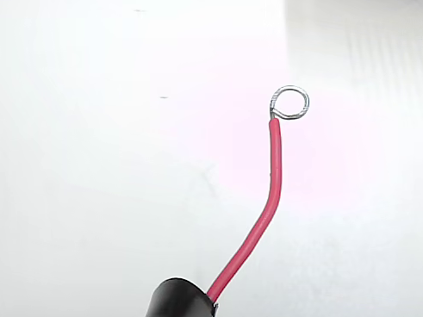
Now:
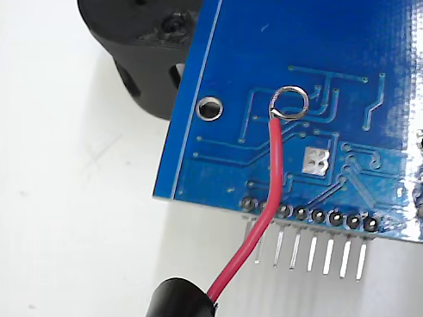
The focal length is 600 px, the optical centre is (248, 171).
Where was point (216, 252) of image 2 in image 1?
[333, 29]
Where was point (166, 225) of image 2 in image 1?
[284, 14]
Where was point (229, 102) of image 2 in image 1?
out of view
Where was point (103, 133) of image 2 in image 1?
out of view
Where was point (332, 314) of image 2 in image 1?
out of view
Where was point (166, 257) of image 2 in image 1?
[291, 35]
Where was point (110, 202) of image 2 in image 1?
[227, 4]
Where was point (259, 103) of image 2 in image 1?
out of view
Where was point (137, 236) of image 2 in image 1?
[259, 24]
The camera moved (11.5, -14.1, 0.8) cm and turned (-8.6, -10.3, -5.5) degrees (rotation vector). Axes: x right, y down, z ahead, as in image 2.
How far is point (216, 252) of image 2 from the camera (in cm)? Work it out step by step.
In image 1: (333, 29)
Lens distortion: too large to triangulate
Depth by eye ≈ 25.5 cm
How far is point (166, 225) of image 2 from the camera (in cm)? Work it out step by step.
In image 1: (284, 14)
Lens distortion: too large to triangulate
Depth by eye ≈ 26.2 cm
